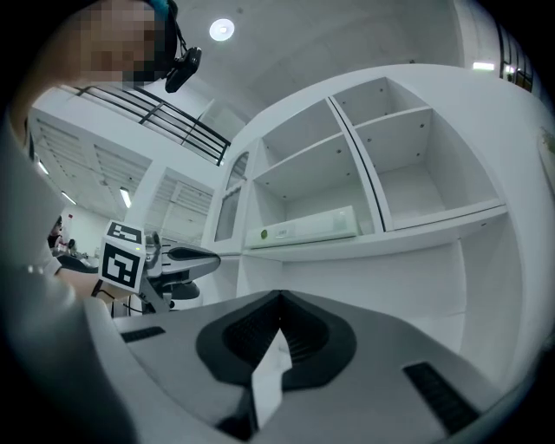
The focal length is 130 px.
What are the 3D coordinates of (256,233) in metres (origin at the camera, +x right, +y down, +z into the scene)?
(-0.068, 0.035, 0.393)

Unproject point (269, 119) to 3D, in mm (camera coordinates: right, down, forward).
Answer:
(-125, -1372, 1479)

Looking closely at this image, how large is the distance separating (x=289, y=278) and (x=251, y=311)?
517 mm

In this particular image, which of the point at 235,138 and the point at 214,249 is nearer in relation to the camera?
the point at 214,249

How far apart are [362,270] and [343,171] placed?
36.9 cm

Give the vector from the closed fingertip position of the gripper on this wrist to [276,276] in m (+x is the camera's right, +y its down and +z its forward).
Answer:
(-0.004, 0.179, 0.431)

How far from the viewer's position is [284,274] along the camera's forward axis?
22.31 inches

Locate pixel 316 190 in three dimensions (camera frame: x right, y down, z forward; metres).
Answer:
(0.177, -0.148, 0.585)

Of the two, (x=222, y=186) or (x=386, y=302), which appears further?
(x=222, y=186)

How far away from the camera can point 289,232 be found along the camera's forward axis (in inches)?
12.35

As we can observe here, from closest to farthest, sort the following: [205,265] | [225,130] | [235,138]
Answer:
[205,265] < [235,138] < [225,130]

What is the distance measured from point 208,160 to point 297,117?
1.826m

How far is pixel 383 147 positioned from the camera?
1.076 feet

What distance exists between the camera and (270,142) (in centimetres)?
68.3

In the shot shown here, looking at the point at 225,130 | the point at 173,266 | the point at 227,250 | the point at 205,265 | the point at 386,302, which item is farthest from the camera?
the point at 225,130

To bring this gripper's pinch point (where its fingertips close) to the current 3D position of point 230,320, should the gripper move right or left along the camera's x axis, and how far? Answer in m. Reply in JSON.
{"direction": "left", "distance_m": 0.019}

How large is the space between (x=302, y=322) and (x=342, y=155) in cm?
48.0

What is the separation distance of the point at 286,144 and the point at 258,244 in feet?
1.998

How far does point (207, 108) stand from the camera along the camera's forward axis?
8.652ft

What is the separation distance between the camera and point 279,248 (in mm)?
349

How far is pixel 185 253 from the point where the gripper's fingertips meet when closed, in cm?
21.7

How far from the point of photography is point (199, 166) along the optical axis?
1.709 m

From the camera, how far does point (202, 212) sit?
2.893 metres

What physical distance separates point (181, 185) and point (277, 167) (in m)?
2.235

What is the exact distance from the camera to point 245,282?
16.31 inches

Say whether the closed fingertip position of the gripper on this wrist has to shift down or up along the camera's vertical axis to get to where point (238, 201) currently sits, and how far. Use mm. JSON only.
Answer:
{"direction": "up", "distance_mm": 140}
